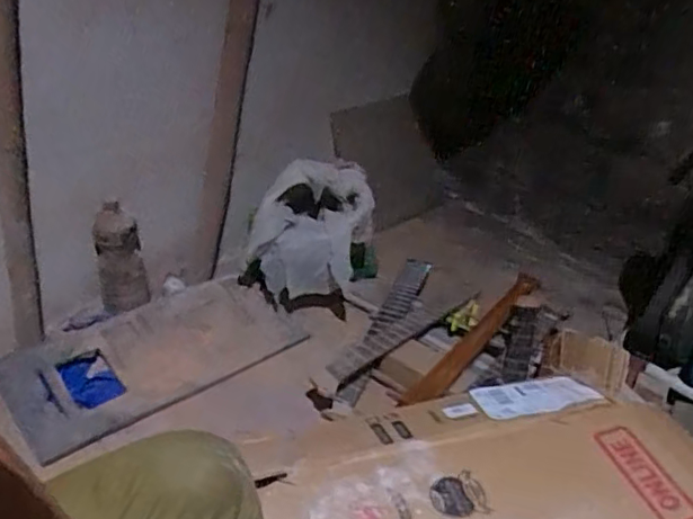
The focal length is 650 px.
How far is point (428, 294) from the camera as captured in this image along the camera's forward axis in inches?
64.01

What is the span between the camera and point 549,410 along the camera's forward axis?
803 millimetres

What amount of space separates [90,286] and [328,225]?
53.6 cm

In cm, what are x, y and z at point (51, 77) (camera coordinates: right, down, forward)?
(-61.2, -37.8, 134.7)

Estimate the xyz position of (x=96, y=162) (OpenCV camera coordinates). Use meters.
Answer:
(-0.527, -0.204, 1.371)

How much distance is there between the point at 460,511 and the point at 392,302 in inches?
36.23

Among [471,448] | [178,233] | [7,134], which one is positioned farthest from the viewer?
[178,233]

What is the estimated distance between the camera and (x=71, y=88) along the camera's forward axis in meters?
1.354

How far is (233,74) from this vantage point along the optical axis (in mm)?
1501

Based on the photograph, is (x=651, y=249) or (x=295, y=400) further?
(x=651, y=249)

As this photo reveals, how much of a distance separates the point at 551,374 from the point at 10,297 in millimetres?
1064

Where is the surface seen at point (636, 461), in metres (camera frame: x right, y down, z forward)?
(0.324, 0.226, 0.727)

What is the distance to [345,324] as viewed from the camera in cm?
154.6

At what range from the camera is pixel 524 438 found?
761 mm

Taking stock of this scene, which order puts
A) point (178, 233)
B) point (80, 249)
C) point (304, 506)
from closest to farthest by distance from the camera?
point (304, 506), point (80, 249), point (178, 233)

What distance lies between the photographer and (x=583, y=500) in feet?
2.261

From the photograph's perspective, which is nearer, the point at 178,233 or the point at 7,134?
the point at 7,134

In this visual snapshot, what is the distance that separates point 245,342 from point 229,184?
1.243 ft

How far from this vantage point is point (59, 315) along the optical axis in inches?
56.59

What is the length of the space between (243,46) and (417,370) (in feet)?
2.696

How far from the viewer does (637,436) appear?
754 millimetres

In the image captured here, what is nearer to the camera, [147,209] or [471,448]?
[471,448]

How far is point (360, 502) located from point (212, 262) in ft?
3.210
